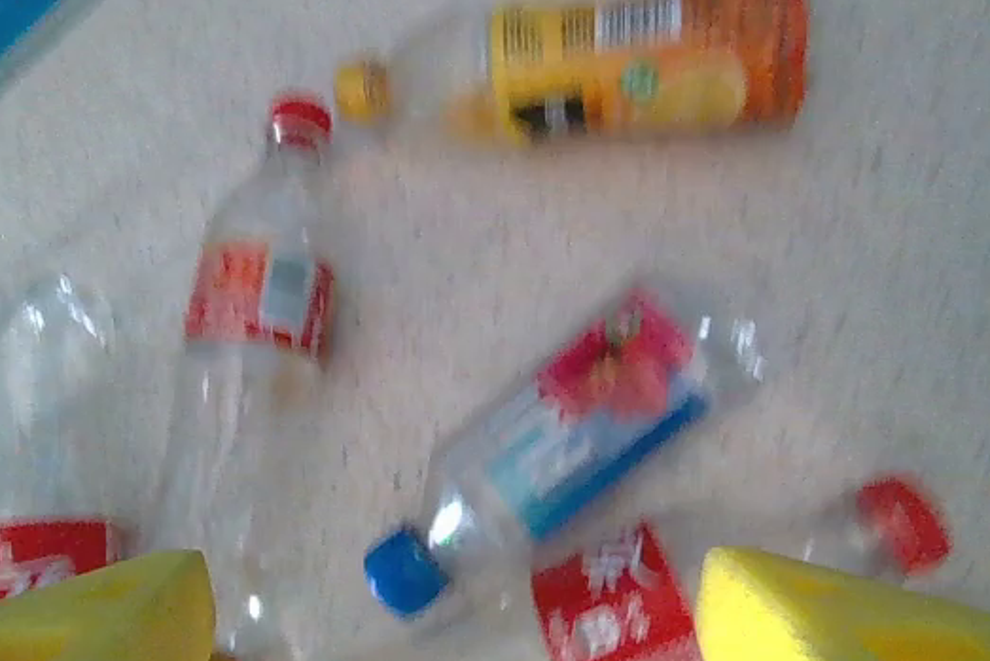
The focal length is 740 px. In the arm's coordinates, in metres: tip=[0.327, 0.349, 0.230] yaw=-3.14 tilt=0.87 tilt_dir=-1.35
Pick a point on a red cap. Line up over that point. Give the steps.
Red cap: at (907, 521)
Where the gripper would land: (579, 597)
Error right in the picture: about 0.103 m
Error up in the picture: about 0.021 m
Picture right, in the arm's axes = (cos(yaw), sin(yaw)) = (cos(-3.14), sin(-3.14)) = (-1.000, -0.002)
Picture up, in the arm's axes = (-sin(yaw), cos(yaw)) = (0.002, -1.000)
Move = error right * picture right + error up * picture up = 0.103 * (-1.000, -0.002) + 0.021 * (0.002, -1.000) = (-0.103, -0.021) m
New position = tip + move = (0.327, 0.349) + (-0.103, -0.021) = (0.224, 0.328) m
Length of the move = sqrt((-0.103)^2 + (-0.021)^2) = 0.105 m
Lined up already (within 0.02 m)? 0.105 >= 0.02, so no
